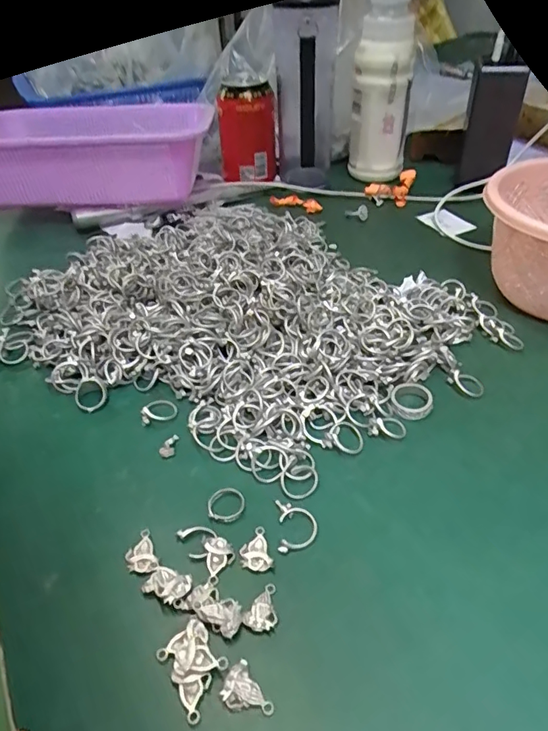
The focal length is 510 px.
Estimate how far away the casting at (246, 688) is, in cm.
21.4
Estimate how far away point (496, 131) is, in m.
0.531
